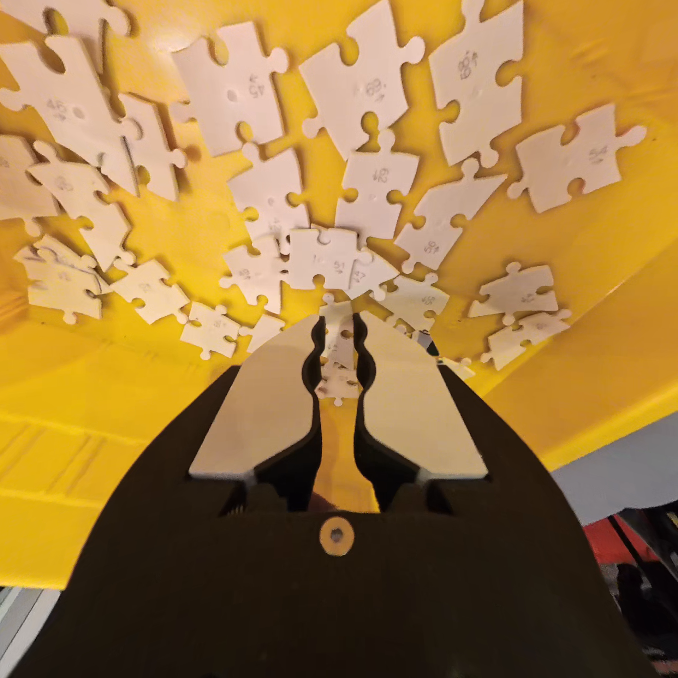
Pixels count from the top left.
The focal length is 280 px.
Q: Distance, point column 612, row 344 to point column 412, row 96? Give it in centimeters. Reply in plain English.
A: I get 13.3 cm.
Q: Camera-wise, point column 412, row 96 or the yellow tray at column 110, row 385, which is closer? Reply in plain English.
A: Point column 412, row 96 sits closer.
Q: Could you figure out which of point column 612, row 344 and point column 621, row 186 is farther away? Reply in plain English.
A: Point column 612, row 344 is more distant.
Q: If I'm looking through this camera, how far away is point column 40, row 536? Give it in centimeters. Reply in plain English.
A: Around 10.4 cm.
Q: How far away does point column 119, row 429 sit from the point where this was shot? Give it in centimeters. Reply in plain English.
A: Roughly 13.5 cm from the viewpoint.
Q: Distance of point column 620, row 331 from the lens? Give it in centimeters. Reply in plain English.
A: Depth: 12.6 cm.
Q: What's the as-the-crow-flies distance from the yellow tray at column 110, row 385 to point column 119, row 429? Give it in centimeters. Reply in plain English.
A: It comes to 2.6 cm.
